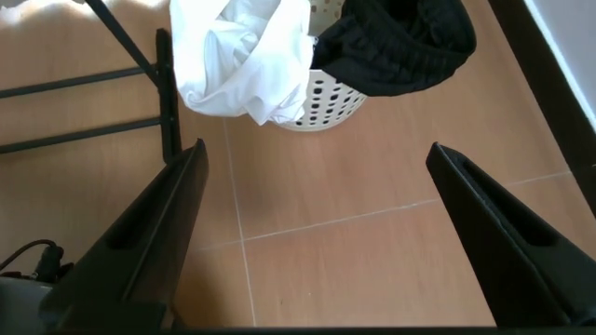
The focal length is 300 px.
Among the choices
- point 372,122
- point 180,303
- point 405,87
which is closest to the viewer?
point 405,87

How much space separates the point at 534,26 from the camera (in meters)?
0.784

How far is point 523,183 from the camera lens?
2.424 feet

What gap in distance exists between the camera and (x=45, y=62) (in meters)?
0.848

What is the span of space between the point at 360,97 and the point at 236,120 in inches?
12.86

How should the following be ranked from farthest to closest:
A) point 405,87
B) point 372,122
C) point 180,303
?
point 372,122 > point 180,303 > point 405,87

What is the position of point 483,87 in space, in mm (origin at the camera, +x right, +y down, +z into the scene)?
(509, -216, 814)

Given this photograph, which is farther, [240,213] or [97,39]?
[97,39]

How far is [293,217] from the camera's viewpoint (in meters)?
0.718

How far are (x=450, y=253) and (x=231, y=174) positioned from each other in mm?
547

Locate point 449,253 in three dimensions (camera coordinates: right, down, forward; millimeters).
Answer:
(354, 197, 694)

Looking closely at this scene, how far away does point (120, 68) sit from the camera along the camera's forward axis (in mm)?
841

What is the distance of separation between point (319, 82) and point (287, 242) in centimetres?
37.7

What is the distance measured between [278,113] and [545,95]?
744mm

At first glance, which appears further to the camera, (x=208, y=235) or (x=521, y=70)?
(x=521, y=70)

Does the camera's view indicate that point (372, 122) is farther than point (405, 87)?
Yes

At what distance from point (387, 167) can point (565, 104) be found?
1.509 ft

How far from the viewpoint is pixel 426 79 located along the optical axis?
408mm

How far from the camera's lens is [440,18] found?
0.395 m

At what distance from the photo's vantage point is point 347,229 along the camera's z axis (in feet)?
2.327

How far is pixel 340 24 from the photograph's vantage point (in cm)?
48.6

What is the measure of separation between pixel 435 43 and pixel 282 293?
22.06 inches

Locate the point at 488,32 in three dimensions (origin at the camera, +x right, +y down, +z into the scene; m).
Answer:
(0.555, -0.390, 0.864)
